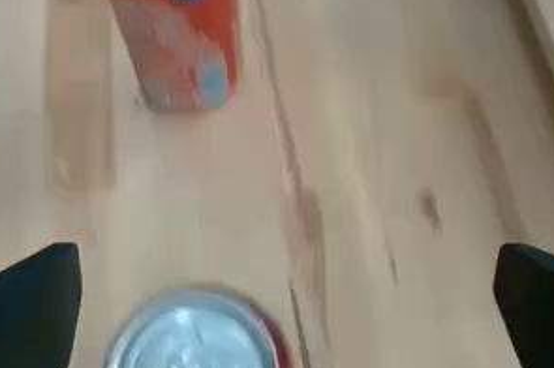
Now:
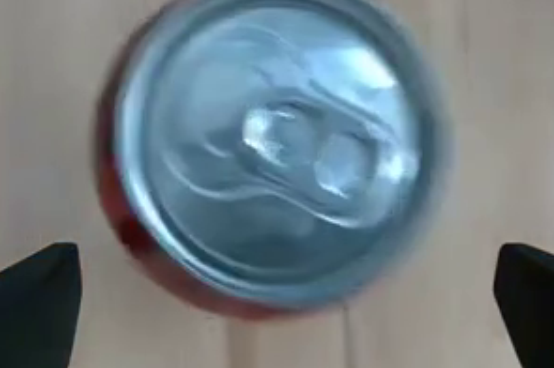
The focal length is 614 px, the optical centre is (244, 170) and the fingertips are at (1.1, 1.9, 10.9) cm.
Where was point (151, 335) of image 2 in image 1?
out of view
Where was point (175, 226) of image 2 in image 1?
out of view
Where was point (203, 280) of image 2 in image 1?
out of view
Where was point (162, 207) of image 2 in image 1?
out of view
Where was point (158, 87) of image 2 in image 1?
[130, 358]
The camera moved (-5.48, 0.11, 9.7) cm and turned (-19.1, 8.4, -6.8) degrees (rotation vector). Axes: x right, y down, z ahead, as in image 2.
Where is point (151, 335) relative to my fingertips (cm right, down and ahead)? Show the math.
In image 1: out of view, so can't triangulate
Depth ≈ 21.0 cm
Right of the camera = (x - centre x) · depth / focal length = (151 - 244) · 21.0 / 614 = -3.2 cm
Down from the camera = (y - centre y) · depth / focal length = (335 - 170) · 21.0 / 614 = 5.6 cm
Offset = (right, down, depth) - fingertips = (-3.2, 5.6, 21.0) - (1.1, 1.9, 10.9) = (-4.3, 3.7, 10.1) cm
Between the fingers? no
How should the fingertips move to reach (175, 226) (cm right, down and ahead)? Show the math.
In image 1: out of view, so can't triangulate
Depth ≈ 9.6 cm
Right of the camera = (x - centre x) · depth / focal length = (175 - 244) · 9.6 / 614 = -1.1 cm
Down from the camera = (y - centre y) · depth / focal length = (226 - 170) · 9.6 / 614 = 0.9 cm
Offset = (right, down, depth) - fingertips = (-1.1, 0.9, 9.6) - (1.1, 1.9, 10.9) = (-2.2, -1.0, -1.3) cm
Between the fingers? maybe
